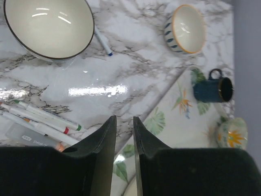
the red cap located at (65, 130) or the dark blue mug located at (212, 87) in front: the red cap
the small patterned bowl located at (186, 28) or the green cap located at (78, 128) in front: the green cap
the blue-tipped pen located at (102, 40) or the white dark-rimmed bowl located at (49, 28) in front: the white dark-rimmed bowl
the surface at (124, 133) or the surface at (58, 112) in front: the surface at (58, 112)
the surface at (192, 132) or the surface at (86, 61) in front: the surface at (86, 61)
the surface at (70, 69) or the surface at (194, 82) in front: the surface at (70, 69)
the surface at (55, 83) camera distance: 278 mm
